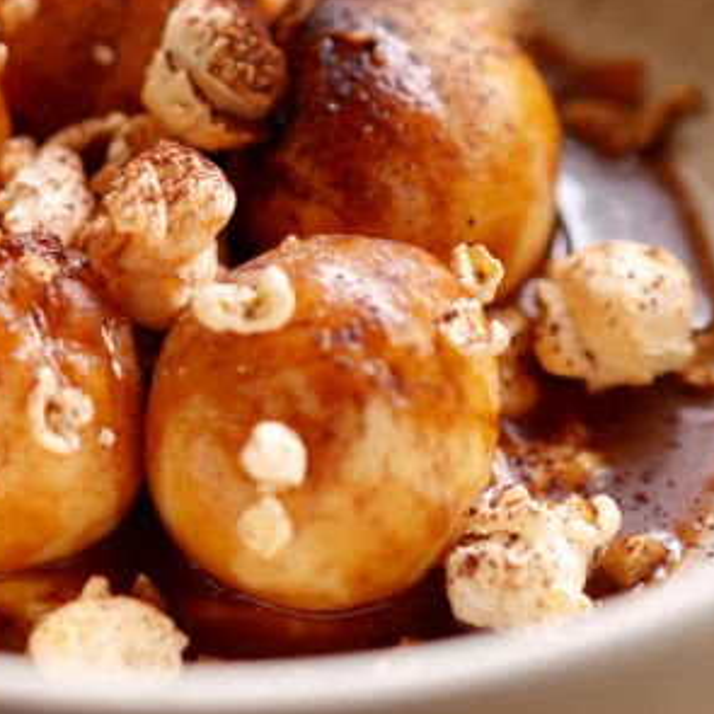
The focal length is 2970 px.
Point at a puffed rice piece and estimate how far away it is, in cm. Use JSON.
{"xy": [160, 231], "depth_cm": 28.2}
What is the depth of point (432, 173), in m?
0.302
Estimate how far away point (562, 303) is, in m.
0.310
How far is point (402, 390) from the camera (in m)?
0.271
